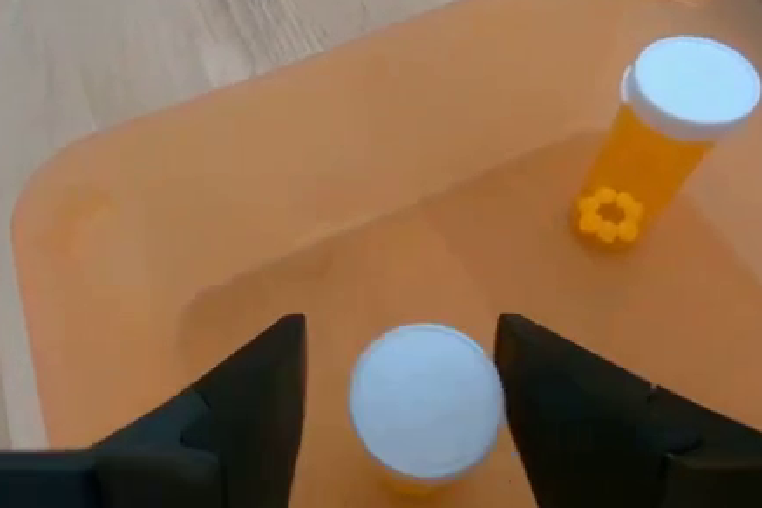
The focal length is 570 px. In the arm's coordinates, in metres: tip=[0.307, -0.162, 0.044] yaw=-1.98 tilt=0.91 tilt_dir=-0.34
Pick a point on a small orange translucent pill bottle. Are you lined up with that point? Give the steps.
Small orange translucent pill bottle: pixel (689, 89)
Going straight down, the gripper lands at: (400, 334)
Error right in the image ≈ 0.063 m
Error up in the image ≈ 0.048 m
Image right, in the arm's axes = (cos(yaw), sin(yaw)) = (cos(-1.98), sin(-1.98)) = (-0.398, -0.917)
Image up, in the arm's axes = (-sin(yaw), cos(yaw)) = (0.917, -0.398)
Move = error right × image right + error up × image up = 0.063 × (-0.398, -0.917) + 0.048 × (0.917, -0.398) = (0.019, -0.077) m
Target = tip + move = (0.307, -0.162) + (0.019, -0.077) = (0.326, -0.239) m
Distance to move = √(0.019² + (-0.077)²) = 0.079 m
Lined up (within 0.02 m)? 0.079 ≥ 0.02, so no
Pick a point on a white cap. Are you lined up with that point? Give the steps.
White cap: pixel (426, 386)
Going straight down, the gripper lands at: (400, 334)
Error right in the image ≈ 0.004 m
Error up in the image ≈ -0.014 m
Image right, in the arm's axes = (cos(yaw), sin(yaw)) = (cos(-1.98), sin(-1.98)) = (-0.398, -0.917)
Image up, in the arm's axes = (-sin(yaw), cos(yaw)) = (0.917, -0.398)
Move = error right × image right + error up × image up = 0.004 × (-0.398, -0.917) + (-0.014) × (0.917, -0.398) = (-0.014, 0.002) m
Target = tip + move = (0.307, -0.162) + (-0.014, 0.002) = (0.293, -0.160) m
Distance to move = √((-0.014)² + 0.002²) = 0.014 m
Lined up (within 0.02 m)? 0.014 < 0.02, so yes
